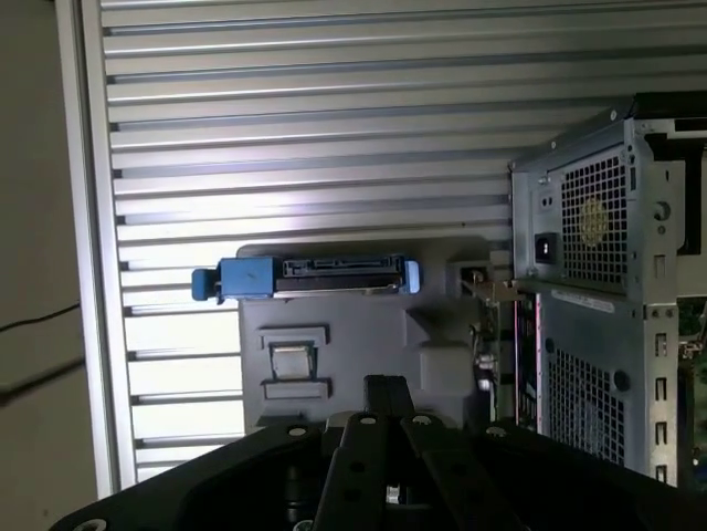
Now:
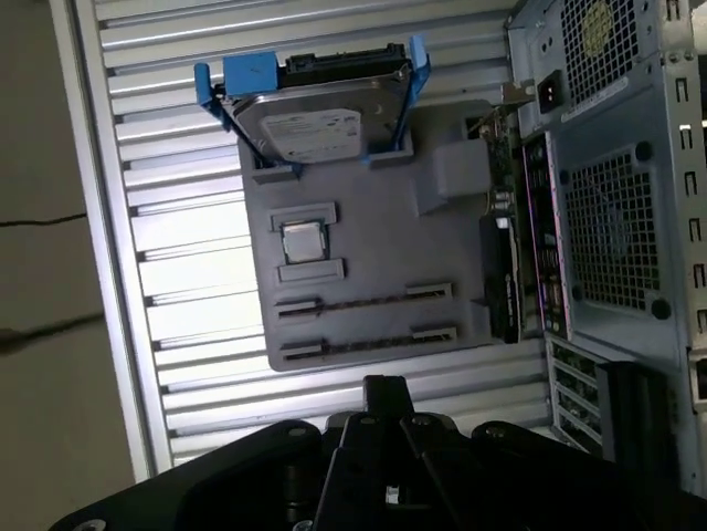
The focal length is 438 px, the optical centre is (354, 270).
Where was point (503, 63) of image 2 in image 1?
[504, 201]
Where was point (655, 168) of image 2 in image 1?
[630, 403]
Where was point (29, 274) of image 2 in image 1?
[23, 279]
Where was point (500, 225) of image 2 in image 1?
[482, 386]
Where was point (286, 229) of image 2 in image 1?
[275, 350]
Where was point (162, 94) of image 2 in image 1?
[166, 200]
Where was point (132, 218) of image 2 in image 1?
[125, 317]
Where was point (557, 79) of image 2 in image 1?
[553, 240]
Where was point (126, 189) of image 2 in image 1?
[122, 290]
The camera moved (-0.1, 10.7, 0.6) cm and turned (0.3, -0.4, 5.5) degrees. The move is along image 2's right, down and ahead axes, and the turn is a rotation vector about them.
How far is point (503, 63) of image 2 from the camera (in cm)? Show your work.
Same point in image 1: (504, 201)
Lens distortion: small
With the camera's turn undone = (504, 201) rotated by (-0.3, 0.4, -5.5) degrees = (500, 189)
Disparity in y = 189 - 63 = 126 px
Pixels from centre = 189 - 270 = -81 px
Depth = (focal length * move down - pixels from centre * move ahead) / disparity = (438 * 10.7 - (-81) * 0.6) / 126 = (4686.6 - (-48.6)) / 126 = 4735.2 / 126 = 37.6 cm
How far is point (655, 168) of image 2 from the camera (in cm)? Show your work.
Same point in image 1: (630, 403)
Lens distortion: small
With the camera's turn undone = (630, 403) rotated by (-0.3, 0.4, -5.5) degrees = (646, 379)
Disparity in y = 379 - 168 = 211 px
Pixels from centre = 379 - 270 = 109 px
Depth = (focal length * move down - pixels from centre * move ahead) / disparity = (438 * 10.7 - 109 * 0.6) / 211 = (4686.6 - 65.4) / 211 = 4621.2 / 211 = 21.9 cm
